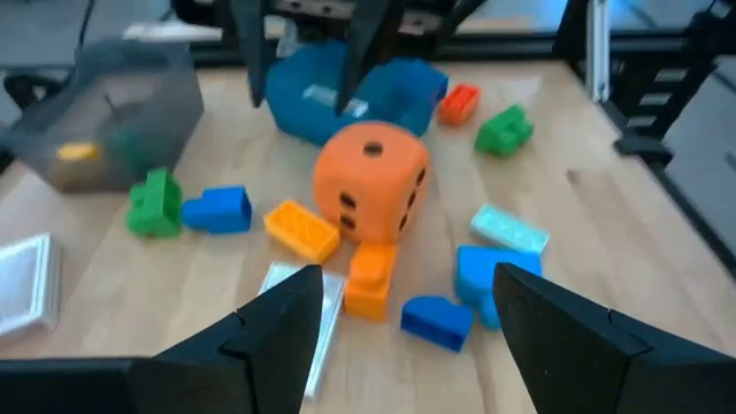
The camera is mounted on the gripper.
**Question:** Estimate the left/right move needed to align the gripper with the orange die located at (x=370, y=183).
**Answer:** About 0.4 in left, I think.

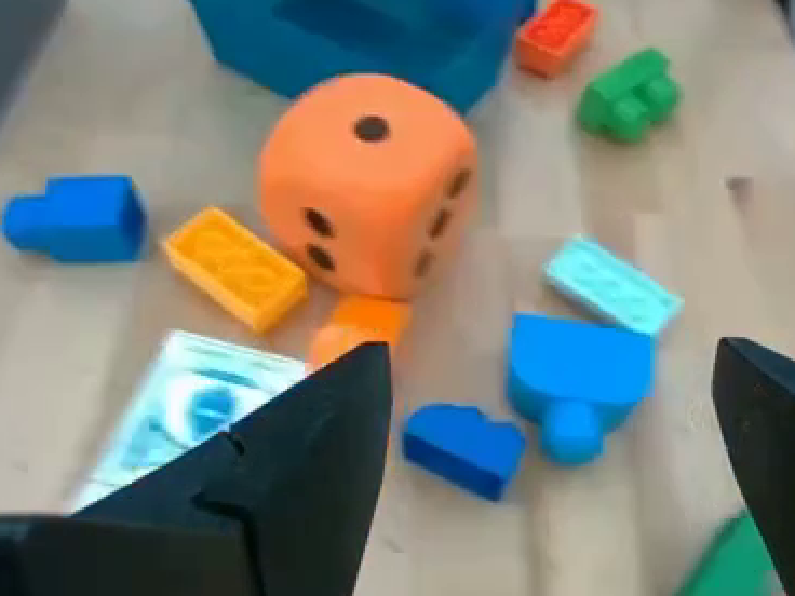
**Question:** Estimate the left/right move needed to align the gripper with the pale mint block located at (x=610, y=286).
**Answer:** About 2.1 in right, I think.

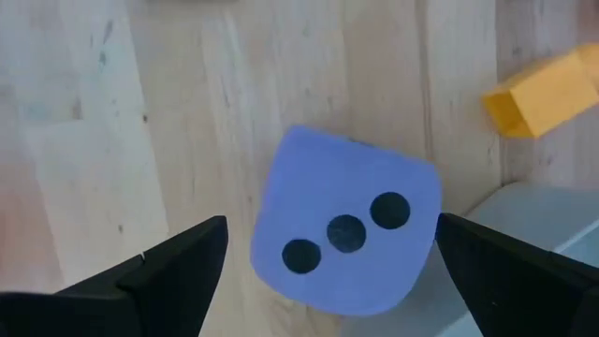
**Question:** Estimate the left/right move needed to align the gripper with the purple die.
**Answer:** About 0.3 in right, I think.

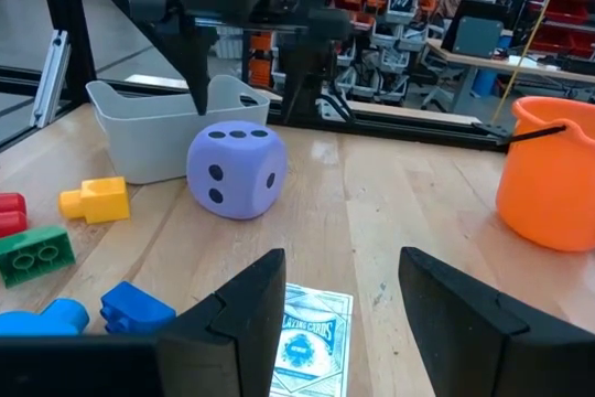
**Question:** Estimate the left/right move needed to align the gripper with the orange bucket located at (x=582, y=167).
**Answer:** About 9.5 in right, I think.

